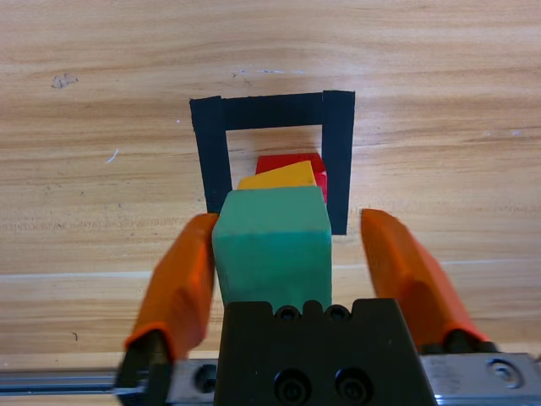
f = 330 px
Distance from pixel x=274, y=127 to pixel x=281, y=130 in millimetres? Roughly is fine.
5 mm or so.
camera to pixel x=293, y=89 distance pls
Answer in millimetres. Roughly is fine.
About 204 mm.
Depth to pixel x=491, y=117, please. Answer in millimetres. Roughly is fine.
209 mm or so.
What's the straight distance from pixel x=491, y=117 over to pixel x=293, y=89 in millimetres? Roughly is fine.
Estimated: 127 mm.
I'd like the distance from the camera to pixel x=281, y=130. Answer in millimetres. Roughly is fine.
Pixel x=281, y=130 sits about 215 mm away.
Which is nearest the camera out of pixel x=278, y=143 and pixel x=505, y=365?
Pixel x=505, y=365 is nearer.
